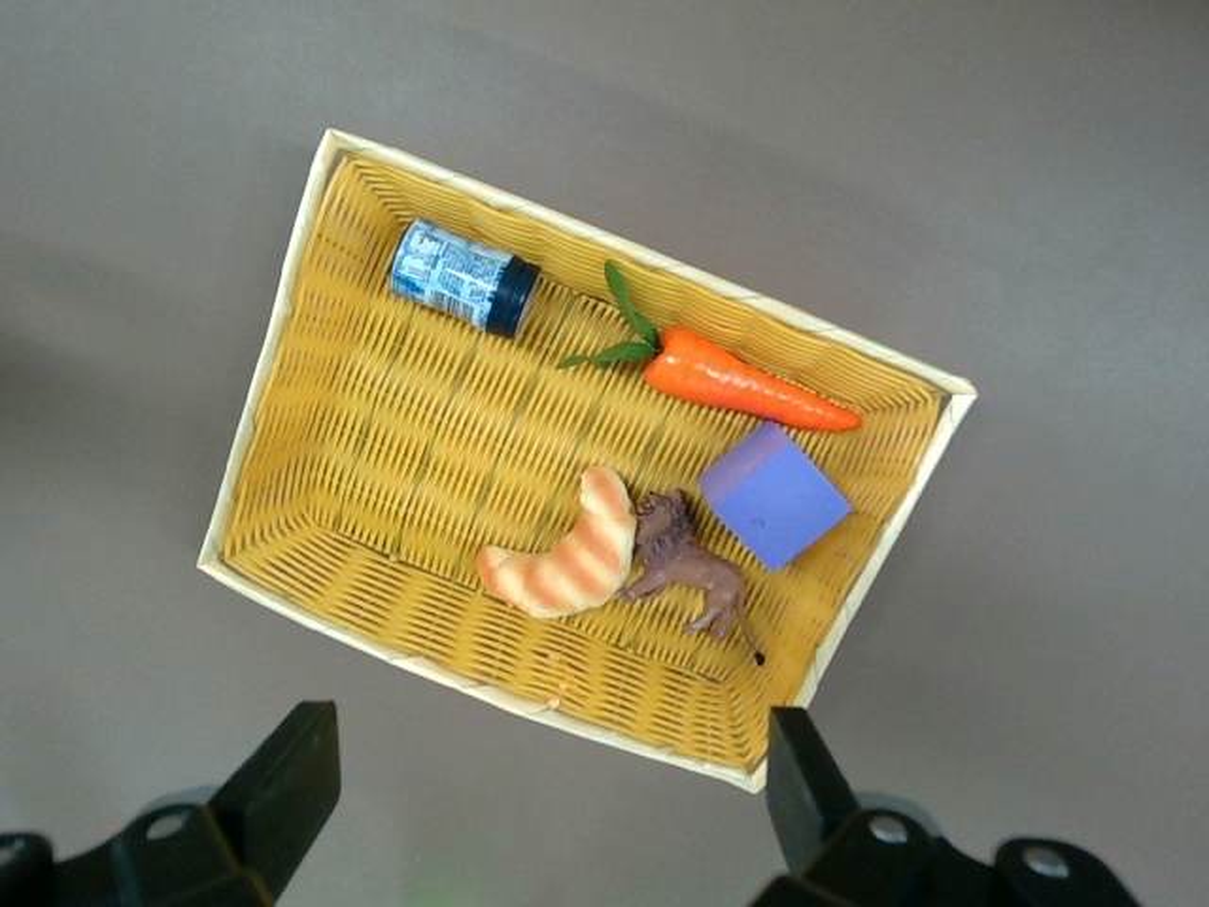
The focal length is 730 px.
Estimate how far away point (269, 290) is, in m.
0.478
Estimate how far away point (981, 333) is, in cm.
47.1
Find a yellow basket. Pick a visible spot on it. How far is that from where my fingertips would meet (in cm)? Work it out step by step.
Where the fingertips would meet: pixel (561, 722), depth ≈ 16.4 cm
Yellow basket: pixel (408, 439), depth ≈ 49.4 cm
Forward = object depth - fingertip depth = 49.4 - 16.4 = 33.0 cm
Right of the fingertips ≈ -12.4 cm
Down from the fingertips ≈ -7.1 cm
Straight-line distance = sqrt(forward^2 + right^2 + down^2) = sqrt(33.0^2 + (-12.4)^2 + (-7.1)^2) = 36.0 cm
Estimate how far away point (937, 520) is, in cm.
49.9
